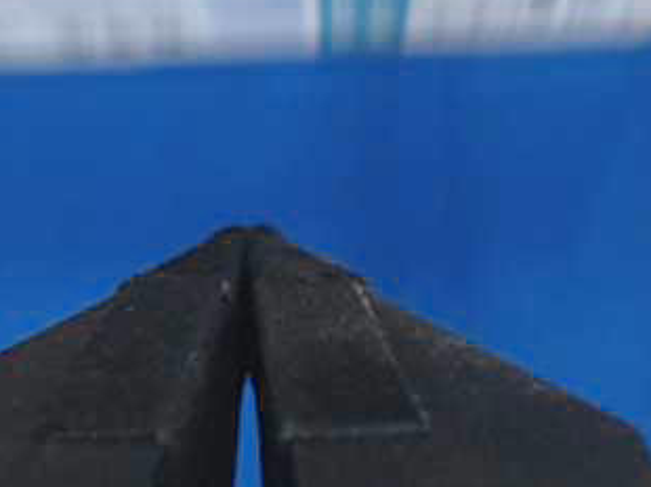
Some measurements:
Query: farther from camera: the point at (446, 422) or the point at (274, 61)?
Result: The point at (274, 61).
Query: the point at (515, 196) further than 700 mm from cam
Yes or no?
Result: No.
Query: Camera distance of the point at (139, 1)?
Result: About 304 mm.
Query: Could you estimate how far the point at (423, 168) is from the camera?
Result: About 337 mm.
Query: Estimate the distance that separates the point at (446, 422) and the point at (24, 483).
Result: About 31 mm.
Query: how far is it the point at (423, 168) to the point at (515, 196)
Result: About 24 mm.
Query: How distant is the point at (139, 1) from the point at (274, 61)?
Result: About 49 mm.
Query: Estimate the distance from the camera to the point at (24, 483).
Result: About 91 mm.
